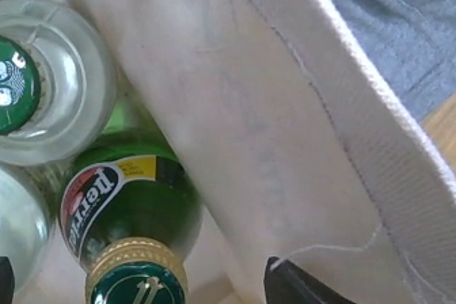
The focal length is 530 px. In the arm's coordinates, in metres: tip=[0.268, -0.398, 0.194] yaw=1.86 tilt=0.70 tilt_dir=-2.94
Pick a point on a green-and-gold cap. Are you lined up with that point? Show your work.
Green-and-gold cap: pixel (136, 282)
Going straight down, the gripper lands at: (136, 268)
Gap right in the image ≈ 0.000 m
Gap up in the image ≈ -0.001 m
Image right, in the arm's axes = (cos(yaw), sin(yaw)) = (cos(1.86), sin(1.86)) = (-0.285, 0.958)
Image up, in the arm's axes = (-sin(yaw), cos(yaw)) = (-0.958, -0.285)
Move = gap right * image right + gap up * image up = 0.000 * (-0.285, 0.958) + (-0.001) * (-0.958, -0.285) = (0.001, 0.000) m
Target = tip + move = (0.268, -0.398) + (0.001, 0.000) = (0.269, -0.398) m
Distance to move = sqrt(0.001^2 + 0.000^2) = 0.001 m
Lined up (within 0.02 m)? 0.001 < 0.02, so yes
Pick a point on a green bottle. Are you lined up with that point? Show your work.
Green bottle: pixel (130, 212)
Going straight down, the gripper lands at: (136, 268)
Gap right in the image ≈ -0.001 m
Gap up in the image ≈ 0.009 m
Image right, in the arm's axes = (cos(yaw), sin(yaw)) = (cos(1.86), sin(1.86)) = (-0.285, 0.958)
Image up, in the arm's axes = (-sin(yaw), cos(yaw)) = (-0.958, -0.285)
Move = gap right * image right + gap up * image up = -0.001 * (-0.285, 0.958) + 0.009 * (-0.958, -0.285) = (-0.008, -0.004) m
Target = tip + move = (0.268, -0.398) + (-0.008, -0.004) = (0.260, -0.402) m
Distance to move = sqrt((-0.008)^2 + (-0.004)^2) = 0.009 m
Lined up (within 0.02 m)? 0.009 < 0.02, so yes
